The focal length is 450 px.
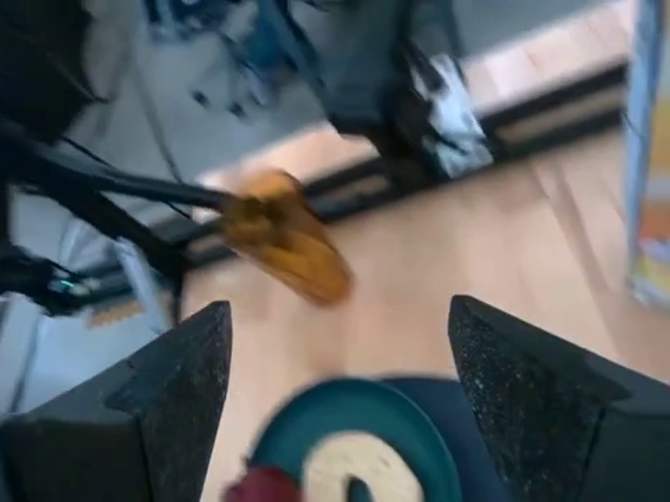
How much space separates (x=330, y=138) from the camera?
66.8 centimetres

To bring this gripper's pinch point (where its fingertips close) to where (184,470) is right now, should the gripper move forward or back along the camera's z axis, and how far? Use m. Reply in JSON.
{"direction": "back", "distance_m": 0.034}

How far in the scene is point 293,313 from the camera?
0.54 metres

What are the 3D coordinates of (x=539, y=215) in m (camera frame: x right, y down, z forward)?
(0.205, -0.036, 0.479)

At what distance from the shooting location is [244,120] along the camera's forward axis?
236.9 cm

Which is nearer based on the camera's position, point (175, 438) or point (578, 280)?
point (175, 438)

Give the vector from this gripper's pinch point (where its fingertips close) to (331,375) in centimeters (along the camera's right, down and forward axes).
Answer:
(-0.4, 11.3, 37.1)

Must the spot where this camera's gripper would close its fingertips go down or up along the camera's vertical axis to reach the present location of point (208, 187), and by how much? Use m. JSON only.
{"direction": "up", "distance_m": 0.095}

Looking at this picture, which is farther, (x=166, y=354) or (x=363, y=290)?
(x=363, y=290)

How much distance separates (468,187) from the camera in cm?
53.5

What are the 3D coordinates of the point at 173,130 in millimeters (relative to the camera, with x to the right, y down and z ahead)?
(-979, -732, 2664)

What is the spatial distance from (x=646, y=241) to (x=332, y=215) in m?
0.33

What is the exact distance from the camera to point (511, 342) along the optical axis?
8.4 cm

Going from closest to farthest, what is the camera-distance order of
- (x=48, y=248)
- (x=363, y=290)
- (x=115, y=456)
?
(x=115, y=456) → (x=363, y=290) → (x=48, y=248)

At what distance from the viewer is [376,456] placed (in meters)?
0.40

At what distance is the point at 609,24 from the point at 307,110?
171.3 cm

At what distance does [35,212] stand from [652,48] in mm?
3620

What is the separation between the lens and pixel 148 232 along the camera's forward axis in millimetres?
597

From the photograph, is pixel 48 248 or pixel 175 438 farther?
pixel 48 248

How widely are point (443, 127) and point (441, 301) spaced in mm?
204

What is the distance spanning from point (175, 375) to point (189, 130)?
2.75m

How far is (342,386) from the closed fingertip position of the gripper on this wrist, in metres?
0.34

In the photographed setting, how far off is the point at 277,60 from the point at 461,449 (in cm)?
229.4

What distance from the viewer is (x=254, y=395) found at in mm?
507

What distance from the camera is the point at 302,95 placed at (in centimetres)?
225.5

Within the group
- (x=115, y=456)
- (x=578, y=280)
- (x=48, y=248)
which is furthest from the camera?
(x=48, y=248)

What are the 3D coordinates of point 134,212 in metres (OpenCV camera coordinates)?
(-0.266, -0.051, 0.577)
